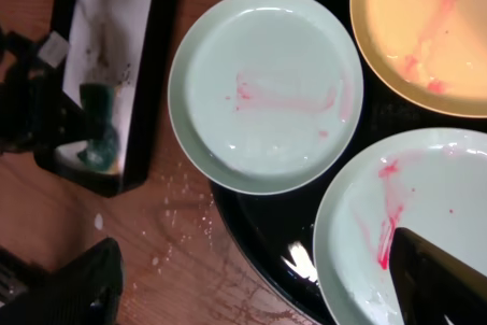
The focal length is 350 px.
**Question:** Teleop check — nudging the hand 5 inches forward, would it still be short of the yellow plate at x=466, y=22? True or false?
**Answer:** true

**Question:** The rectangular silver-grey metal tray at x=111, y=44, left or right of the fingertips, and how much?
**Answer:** left: 7.0 inches

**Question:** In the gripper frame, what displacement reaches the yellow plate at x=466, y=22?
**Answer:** right: 6.2 inches, up: 1.6 inches and forward: 7.4 inches

